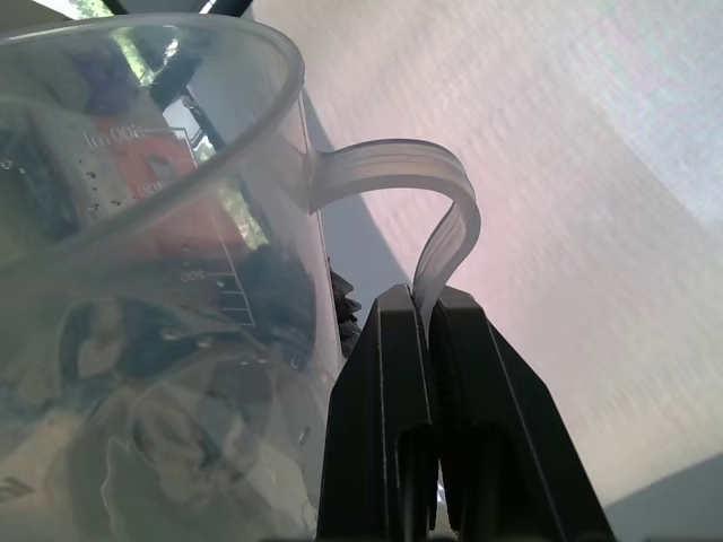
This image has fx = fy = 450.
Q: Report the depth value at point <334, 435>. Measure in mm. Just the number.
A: 61
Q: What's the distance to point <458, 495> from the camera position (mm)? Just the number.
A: 70
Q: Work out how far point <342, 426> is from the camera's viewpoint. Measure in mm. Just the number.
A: 61
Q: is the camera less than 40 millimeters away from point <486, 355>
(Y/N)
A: N
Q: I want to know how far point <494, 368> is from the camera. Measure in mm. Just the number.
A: 65
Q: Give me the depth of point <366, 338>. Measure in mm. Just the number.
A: 73
